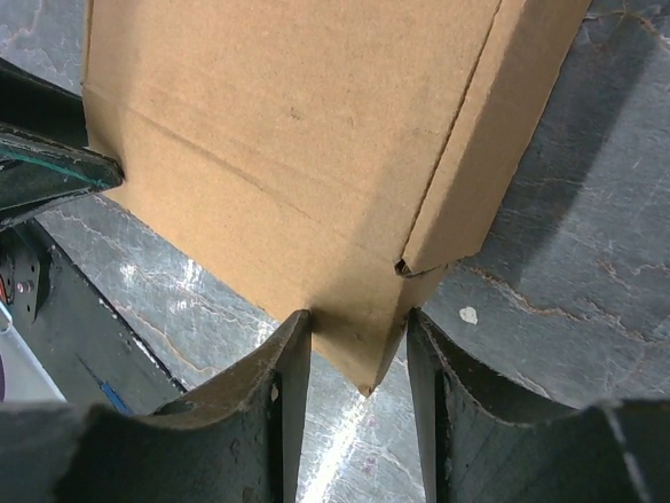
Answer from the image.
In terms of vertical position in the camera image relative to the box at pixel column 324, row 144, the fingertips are further down.
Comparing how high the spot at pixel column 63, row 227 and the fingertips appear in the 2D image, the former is higher.
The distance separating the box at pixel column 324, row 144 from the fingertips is 58 millimeters.
